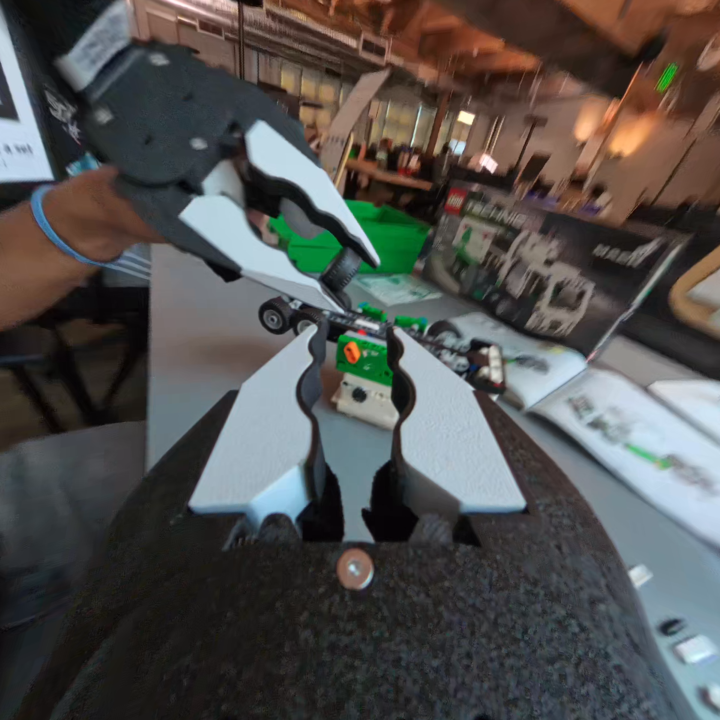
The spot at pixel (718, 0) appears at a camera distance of 360.0 centimetres.
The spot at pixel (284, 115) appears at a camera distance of 17.1 centimetres.
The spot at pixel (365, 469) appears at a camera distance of 24.8 centimetres.
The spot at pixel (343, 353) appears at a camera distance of 24.7 centimetres.
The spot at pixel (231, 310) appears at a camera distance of 41.5 centimetres.
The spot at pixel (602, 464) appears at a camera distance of 29.8 centimetres.
